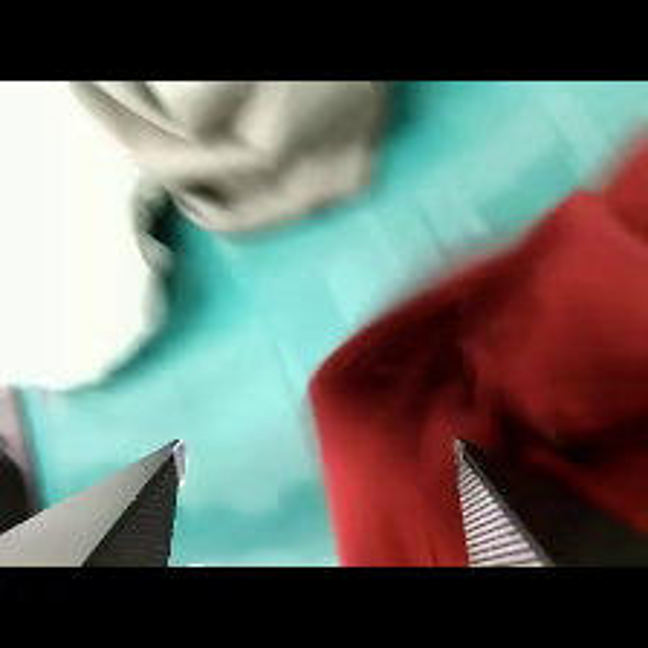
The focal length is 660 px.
Has point <253, 470> got more than 70 centimetres of space between it and the camera?
Answer: no
What's the 3D distance point <253, 470> to point <250, 258>? Roughly is fine. Spell it out.
Answer: twelve centimetres
Checking: how far is point <533, 345> from my camera right now? Roughly is fine. Spell it out.
Answer: twenty-seven centimetres
How far does the camera sit from point <539, 377>? Roughly is fine. Spell it out.
Answer: twenty-six centimetres
How far does point <533, 345> sit from point <146, 383>? Roughly is fine. Spell it out.
Answer: twenty-four centimetres
Is point <397, 235> more than 10 centimetres from where the picture was taken?
Answer: yes
More than 80 centimetres between the camera and point <250, 258>?
Answer: no
